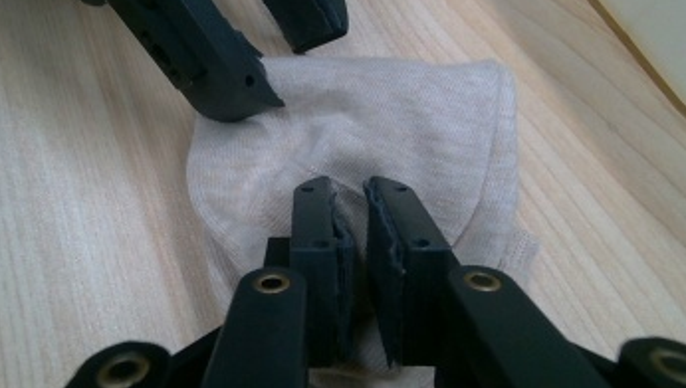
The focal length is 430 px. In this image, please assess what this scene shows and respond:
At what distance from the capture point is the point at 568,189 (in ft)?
0.46

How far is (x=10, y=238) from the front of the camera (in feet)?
0.35

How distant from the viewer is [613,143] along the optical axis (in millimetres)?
150

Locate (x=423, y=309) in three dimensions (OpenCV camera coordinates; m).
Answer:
(0.013, 0.019, 0.071)

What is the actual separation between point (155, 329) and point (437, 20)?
139 mm

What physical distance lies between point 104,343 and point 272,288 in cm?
6.5

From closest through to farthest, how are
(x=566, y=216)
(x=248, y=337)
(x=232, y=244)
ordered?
1. (x=248, y=337)
2. (x=232, y=244)
3. (x=566, y=216)

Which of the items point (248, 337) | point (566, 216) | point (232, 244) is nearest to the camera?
point (248, 337)

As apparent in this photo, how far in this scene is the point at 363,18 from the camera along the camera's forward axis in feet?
0.51

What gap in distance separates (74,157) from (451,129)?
0.339 feet

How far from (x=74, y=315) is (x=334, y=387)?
67 mm

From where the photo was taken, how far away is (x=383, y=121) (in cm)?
9.8

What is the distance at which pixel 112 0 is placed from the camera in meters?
0.09

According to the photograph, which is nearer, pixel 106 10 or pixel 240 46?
pixel 240 46

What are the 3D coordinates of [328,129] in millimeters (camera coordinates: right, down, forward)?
(-4, -15, 100)

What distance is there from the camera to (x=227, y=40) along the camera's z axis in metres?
0.10

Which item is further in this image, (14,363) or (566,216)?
(566,216)

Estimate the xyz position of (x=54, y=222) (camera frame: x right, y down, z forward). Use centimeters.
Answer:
(-7.8, 0.8, 11.0)

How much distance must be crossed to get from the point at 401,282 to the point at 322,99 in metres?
0.05

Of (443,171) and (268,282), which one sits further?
(443,171)

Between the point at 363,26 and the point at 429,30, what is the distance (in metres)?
0.02

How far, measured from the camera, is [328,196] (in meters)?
0.09

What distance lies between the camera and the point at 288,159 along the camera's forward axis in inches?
3.93
